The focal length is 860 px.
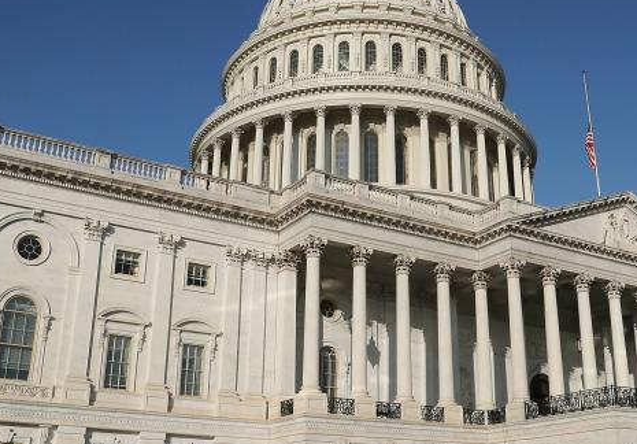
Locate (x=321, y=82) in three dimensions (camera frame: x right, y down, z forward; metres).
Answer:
(0.20, -9.88, 61.07)

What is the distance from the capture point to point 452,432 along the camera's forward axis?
39.3 m

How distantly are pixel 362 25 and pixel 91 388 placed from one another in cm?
3838

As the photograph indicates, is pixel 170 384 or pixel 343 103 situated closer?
pixel 170 384

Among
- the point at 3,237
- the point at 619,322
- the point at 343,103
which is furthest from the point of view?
the point at 343,103

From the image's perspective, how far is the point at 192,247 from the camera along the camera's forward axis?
40.6 m

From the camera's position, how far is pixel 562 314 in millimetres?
51359

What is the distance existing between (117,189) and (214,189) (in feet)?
16.3

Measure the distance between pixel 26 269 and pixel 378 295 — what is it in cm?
1747

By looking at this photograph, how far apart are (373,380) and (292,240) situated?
8.26 metres

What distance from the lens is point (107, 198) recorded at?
39082 mm

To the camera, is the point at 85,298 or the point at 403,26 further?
the point at 403,26

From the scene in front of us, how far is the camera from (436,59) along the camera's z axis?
65.5m

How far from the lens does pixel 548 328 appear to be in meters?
42.8

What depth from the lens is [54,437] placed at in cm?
3460

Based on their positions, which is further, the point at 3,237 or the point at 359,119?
the point at 359,119

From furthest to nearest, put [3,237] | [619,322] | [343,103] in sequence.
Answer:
[343,103] > [619,322] > [3,237]

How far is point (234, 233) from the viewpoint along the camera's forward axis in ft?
137

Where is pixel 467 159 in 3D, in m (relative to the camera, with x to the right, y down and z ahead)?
(11.04, -4.61, 63.24)

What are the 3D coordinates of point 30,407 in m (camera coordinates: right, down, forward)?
(-11.17, 7.21, 34.42)

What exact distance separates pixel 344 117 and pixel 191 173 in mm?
22502

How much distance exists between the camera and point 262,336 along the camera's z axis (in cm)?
4045

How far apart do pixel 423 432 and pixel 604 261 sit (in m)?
14.8
